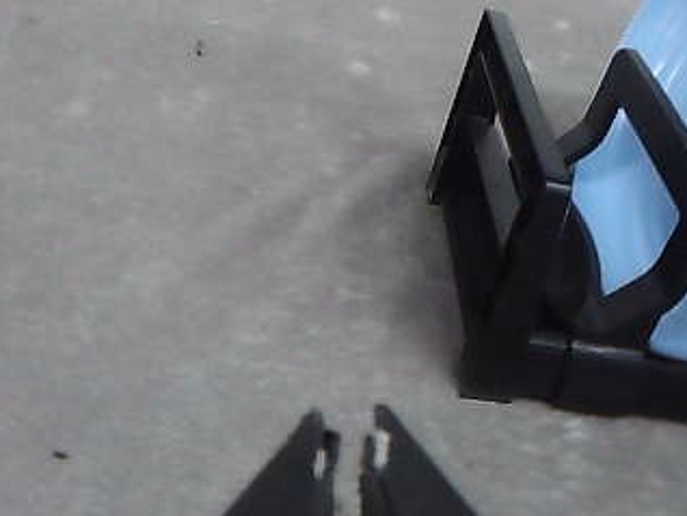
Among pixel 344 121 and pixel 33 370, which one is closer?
pixel 33 370

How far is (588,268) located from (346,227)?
0.090 meters

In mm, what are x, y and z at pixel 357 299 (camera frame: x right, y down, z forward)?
(5, 14, 331)

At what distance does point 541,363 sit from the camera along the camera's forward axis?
0.993 ft

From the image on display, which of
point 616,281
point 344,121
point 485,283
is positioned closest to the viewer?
point 485,283

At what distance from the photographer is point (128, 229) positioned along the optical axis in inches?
13.18

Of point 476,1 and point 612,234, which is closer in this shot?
point 612,234

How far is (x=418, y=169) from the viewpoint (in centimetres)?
41.0

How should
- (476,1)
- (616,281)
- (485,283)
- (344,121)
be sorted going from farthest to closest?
(476,1), (344,121), (616,281), (485,283)

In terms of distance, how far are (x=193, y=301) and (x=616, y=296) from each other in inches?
5.23

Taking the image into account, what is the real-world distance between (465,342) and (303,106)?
16.5cm

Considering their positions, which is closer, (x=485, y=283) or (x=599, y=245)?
(x=485, y=283)

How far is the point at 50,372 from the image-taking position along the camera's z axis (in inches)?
10.89

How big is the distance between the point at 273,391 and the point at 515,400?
0.252 ft

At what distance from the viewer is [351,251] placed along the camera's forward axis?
13.90 inches

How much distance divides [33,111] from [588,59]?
1.027ft

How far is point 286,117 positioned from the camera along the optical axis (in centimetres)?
42.0

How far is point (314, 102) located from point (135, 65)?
0.081m

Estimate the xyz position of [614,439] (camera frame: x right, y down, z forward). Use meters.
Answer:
(0.083, 0.056, 0.305)

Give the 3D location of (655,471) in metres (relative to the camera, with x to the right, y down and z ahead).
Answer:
(0.093, 0.064, 0.297)

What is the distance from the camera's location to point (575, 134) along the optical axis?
0.374 m

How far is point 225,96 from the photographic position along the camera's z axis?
1.397 ft

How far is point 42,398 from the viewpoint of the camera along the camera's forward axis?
0.268 meters
